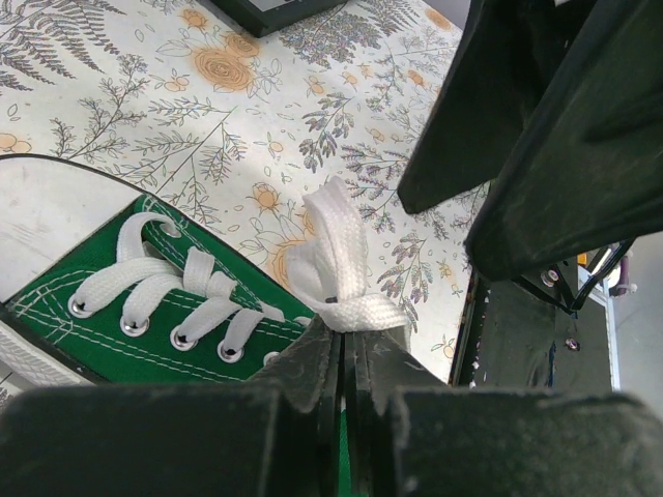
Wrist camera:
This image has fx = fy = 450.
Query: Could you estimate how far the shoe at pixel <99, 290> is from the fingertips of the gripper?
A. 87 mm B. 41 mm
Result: A. 87 mm
